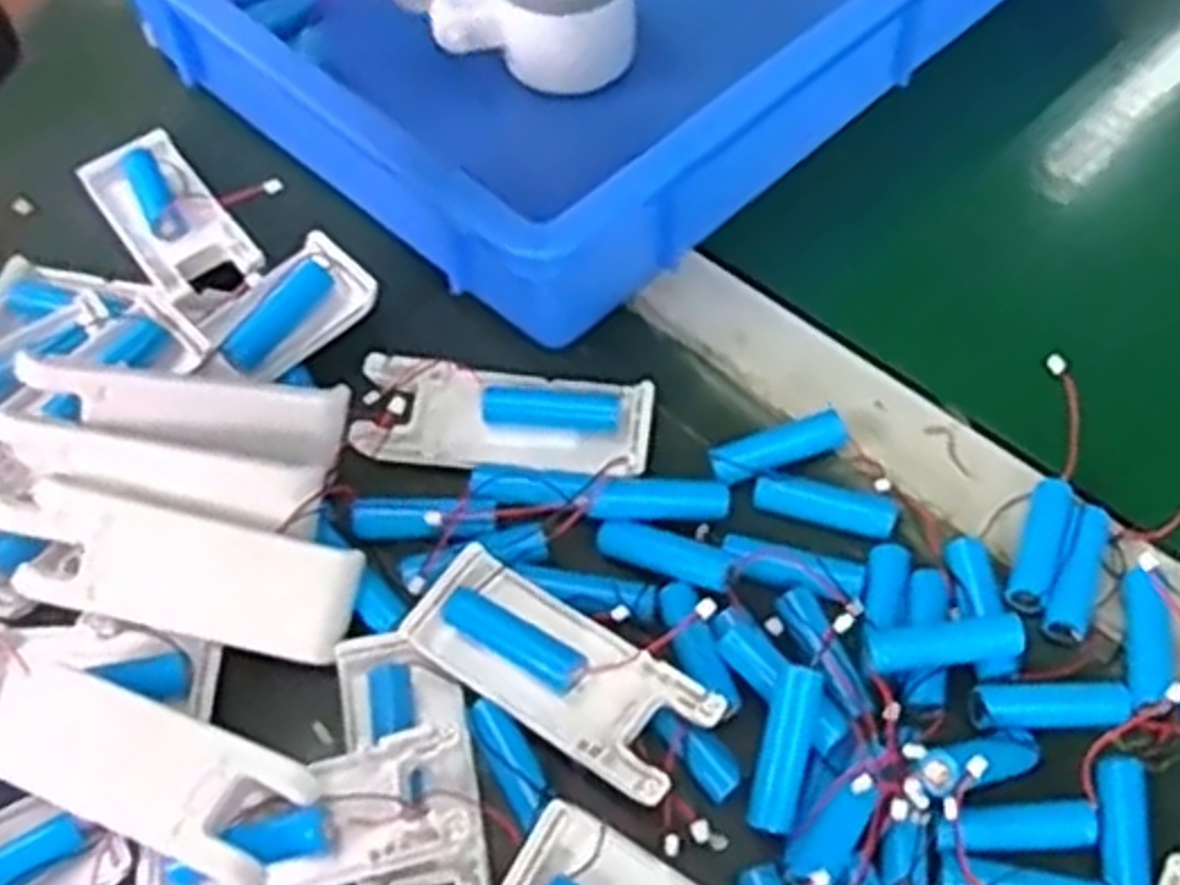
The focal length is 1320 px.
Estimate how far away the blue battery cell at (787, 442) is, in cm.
48.3
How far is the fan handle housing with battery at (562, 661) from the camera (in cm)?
42.4
